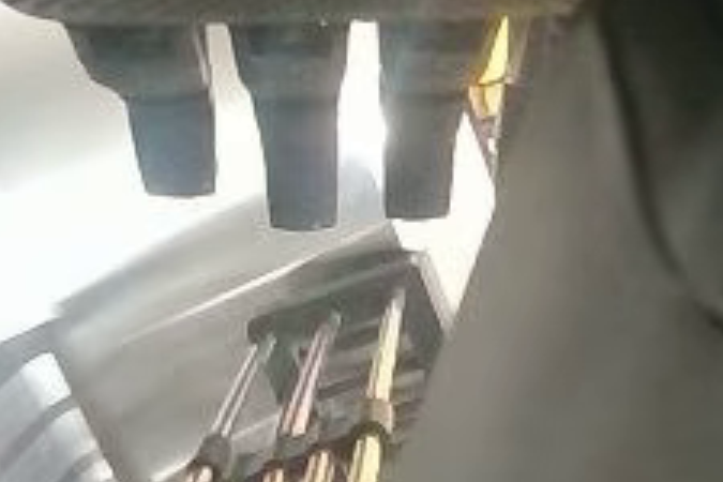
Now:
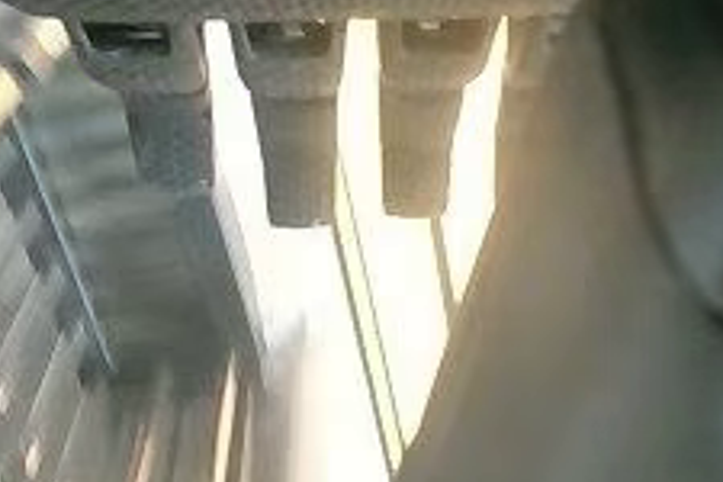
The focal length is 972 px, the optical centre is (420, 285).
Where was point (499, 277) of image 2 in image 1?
on the gripper
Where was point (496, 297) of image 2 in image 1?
on the gripper
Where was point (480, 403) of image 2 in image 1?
on the gripper
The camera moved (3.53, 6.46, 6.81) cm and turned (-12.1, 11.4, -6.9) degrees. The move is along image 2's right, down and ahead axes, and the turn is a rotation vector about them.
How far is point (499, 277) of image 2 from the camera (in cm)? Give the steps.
In image 1: it moves with the camera, so can't triangulate
Depth ≈ 6.0 cm
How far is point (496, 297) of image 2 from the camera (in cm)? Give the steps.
In image 1: it moves with the camera, so can't triangulate
Depth ≈ 6.0 cm
